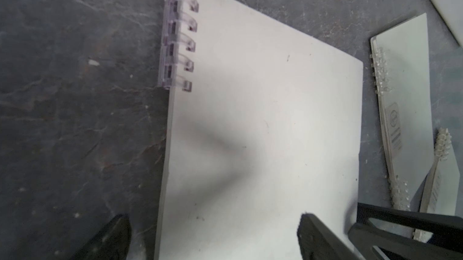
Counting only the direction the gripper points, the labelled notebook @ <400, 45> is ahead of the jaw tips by 188mm.
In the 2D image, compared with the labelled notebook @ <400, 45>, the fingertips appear lower.
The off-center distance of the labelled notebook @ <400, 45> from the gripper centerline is 227mm right.
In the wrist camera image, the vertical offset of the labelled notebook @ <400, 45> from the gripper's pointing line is 46mm up.
